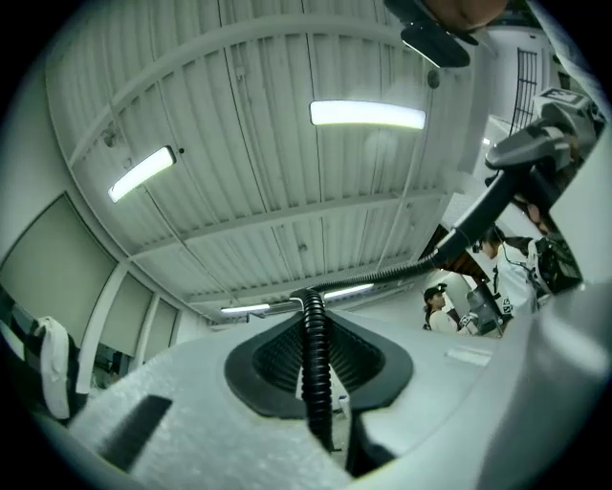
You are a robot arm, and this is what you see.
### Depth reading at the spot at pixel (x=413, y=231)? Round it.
2.8 metres

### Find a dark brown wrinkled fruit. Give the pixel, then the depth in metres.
I can't find the dark brown wrinkled fruit in this picture.

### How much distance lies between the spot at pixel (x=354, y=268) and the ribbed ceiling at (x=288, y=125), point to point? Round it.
2.9 metres

